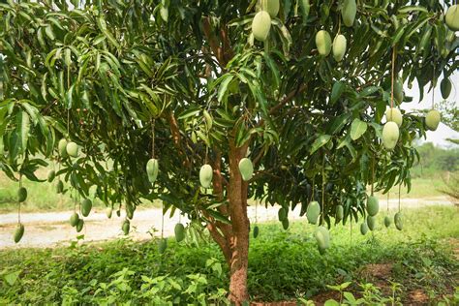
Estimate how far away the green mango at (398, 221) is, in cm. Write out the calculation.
Endpoints: (398, 212), (398, 230)
True size ~ 7.4 cm
Size in the image = 230 - 212 = 18 px
Focal length ~ 470 px
Distance = focal length * true size / size in the image = 470 * 7.4 / 18 = 193.2 cm
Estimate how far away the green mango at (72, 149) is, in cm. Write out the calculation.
Endpoints: (72, 141), (72, 156)
True size ~ 4.6 cm
Size in the image = 156 - 141 = 15 px
Distance = focal length * true size / size in the image = 470 * 4.6 / 15 = 144.1 cm
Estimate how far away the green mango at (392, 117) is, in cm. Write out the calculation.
Endpoints: (398, 108), (398, 126)
True size ~ 4.6 cm
Size in the image = 126 - 108 = 18 px
Distance = focal length * true size / size in the image = 470 * 4.6 / 18 = 120.1 cm
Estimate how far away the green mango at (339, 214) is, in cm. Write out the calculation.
Endpoints: (339, 204), (339, 222)
True size ~ 6.9 cm
Size in the image = 222 - 204 = 18 px
Distance = focal length * true size / size in the image = 470 * 6.9 / 18 = 180.2 cm
